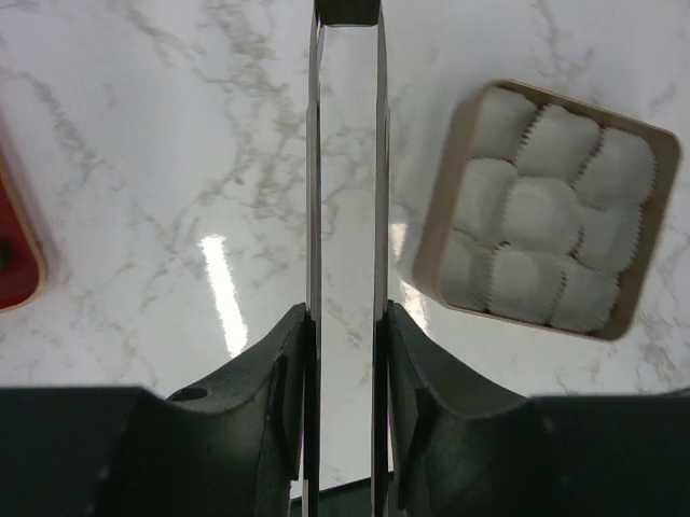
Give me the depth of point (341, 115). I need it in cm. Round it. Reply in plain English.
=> The camera's distance to point (341, 115) comes out to 36cm.
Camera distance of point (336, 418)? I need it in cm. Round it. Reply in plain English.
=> The estimated depth of point (336, 418) from the camera is 39cm.
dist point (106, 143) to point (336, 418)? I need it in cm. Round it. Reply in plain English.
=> Measured point to point, point (106, 143) and point (336, 418) are 31cm apart.
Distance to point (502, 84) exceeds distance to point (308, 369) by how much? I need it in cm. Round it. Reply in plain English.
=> The camera's distance to point (502, 84) is greater than its distance to point (308, 369) by 21cm.
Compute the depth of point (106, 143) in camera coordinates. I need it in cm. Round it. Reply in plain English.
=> Judging by eye, point (106, 143) is 34cm from the camera.
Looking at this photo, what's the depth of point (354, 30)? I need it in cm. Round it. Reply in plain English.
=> The distance from the camera to point (354, 30) is 35cm.
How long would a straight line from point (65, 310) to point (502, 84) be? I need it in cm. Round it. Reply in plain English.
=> As the crow flies, point (65, 310) to point (502, 84) is 40cm.
